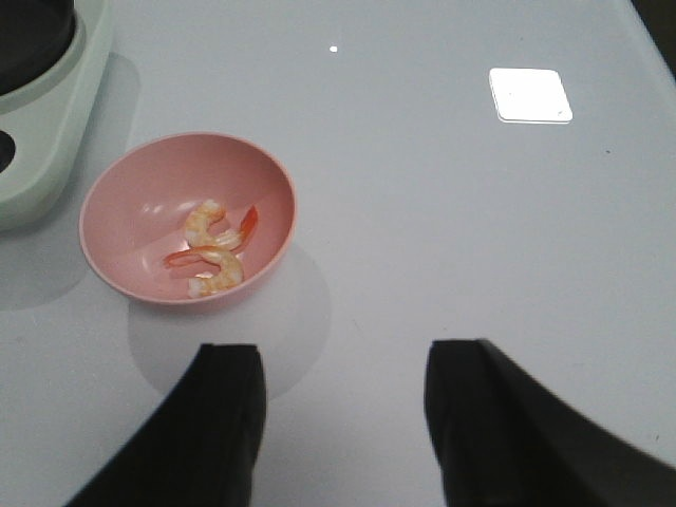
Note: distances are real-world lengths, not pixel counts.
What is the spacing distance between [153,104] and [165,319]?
0.689 feet

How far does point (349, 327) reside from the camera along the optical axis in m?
0.355

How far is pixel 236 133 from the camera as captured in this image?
1.471 ft

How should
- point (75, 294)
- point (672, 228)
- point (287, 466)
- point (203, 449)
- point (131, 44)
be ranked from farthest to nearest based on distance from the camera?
1. point (131, 44)
2. point (672, 228)
3. point (75, 294)
4. point (287, 466)
5. point (203, 449)

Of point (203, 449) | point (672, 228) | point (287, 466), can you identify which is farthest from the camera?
point (672, 228)

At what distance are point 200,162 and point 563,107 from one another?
0.335m

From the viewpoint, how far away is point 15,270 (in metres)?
0.367

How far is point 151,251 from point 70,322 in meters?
0.069

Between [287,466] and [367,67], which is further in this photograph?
[367,67]

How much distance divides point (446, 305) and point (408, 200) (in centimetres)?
9.5

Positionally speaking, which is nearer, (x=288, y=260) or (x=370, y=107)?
(x=288, y=260)

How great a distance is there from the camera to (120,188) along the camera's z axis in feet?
1.149

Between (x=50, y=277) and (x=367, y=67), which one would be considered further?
(x=367, y=67)

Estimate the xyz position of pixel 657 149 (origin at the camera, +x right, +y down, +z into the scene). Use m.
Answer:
(0.283, -0.081, 0.461)

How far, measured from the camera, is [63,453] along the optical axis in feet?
0.999

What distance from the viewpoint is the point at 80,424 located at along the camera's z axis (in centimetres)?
31.4

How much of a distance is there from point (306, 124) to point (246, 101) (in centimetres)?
6.0

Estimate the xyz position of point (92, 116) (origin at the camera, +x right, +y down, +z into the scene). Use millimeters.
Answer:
(-208, -107, 449)

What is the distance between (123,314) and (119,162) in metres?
0.102

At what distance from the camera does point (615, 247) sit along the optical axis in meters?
0.401

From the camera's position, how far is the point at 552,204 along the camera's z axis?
0.422 m

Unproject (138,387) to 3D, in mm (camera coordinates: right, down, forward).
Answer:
(-123, 91, 327)

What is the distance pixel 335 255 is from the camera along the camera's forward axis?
0.386m
